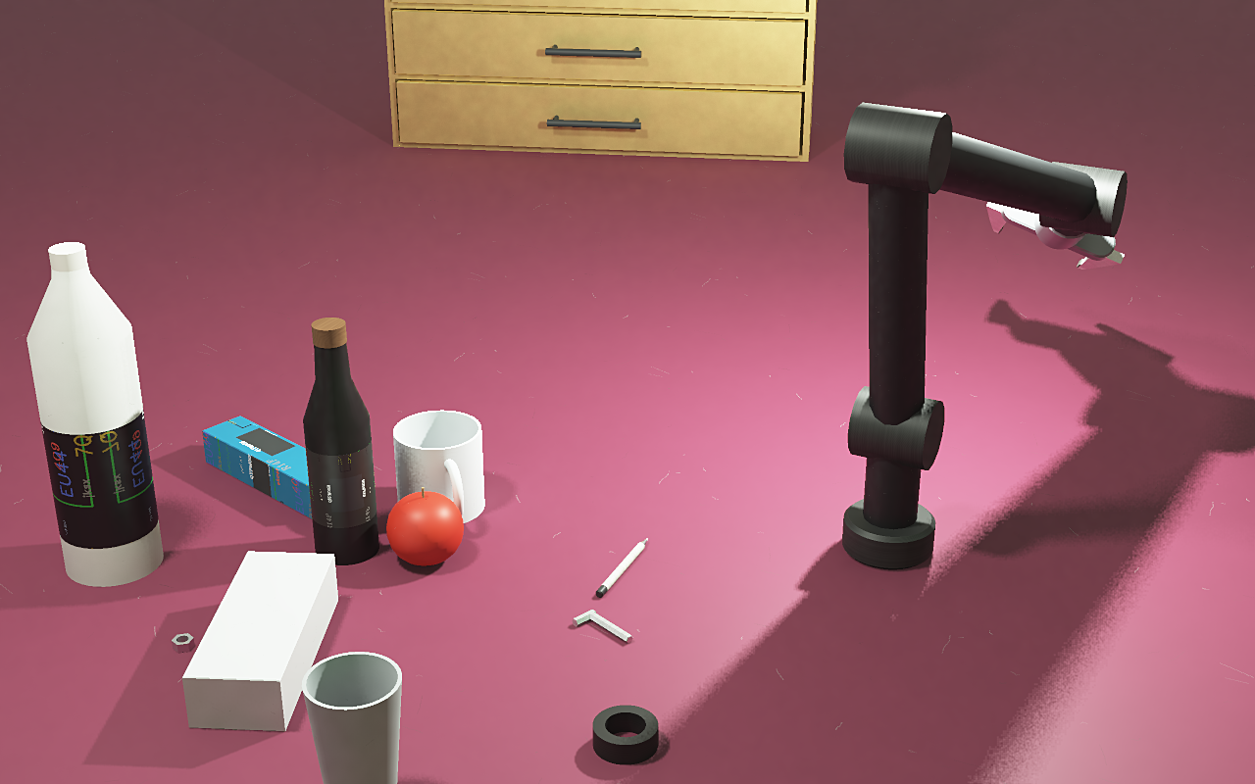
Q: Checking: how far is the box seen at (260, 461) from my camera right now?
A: 1.67 meters
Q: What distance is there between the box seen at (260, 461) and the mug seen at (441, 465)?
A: 0.20 meters
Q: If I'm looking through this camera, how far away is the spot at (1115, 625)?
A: 1.46 meters
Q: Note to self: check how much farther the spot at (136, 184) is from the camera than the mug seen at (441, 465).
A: 0.97 meters
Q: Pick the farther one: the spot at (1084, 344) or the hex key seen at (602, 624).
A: the spot at (1084, 344)
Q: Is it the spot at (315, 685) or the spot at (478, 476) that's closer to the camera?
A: the spot at (315, 685)
